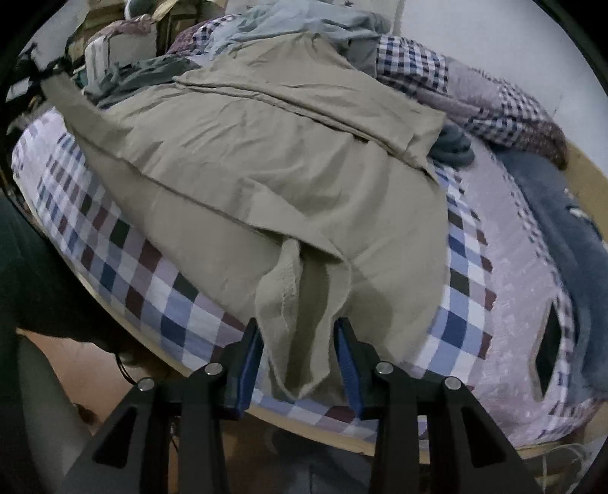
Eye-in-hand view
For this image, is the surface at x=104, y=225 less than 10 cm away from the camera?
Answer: No.
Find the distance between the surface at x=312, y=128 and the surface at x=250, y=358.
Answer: Roughly 28.4 cm in a straight line.
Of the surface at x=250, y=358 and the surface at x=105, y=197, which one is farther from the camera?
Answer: The surface at x=105, y=197.
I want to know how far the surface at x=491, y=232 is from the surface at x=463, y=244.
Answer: I'd say 10.2 cm.
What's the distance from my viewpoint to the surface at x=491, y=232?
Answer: It's 25.1 cm away.
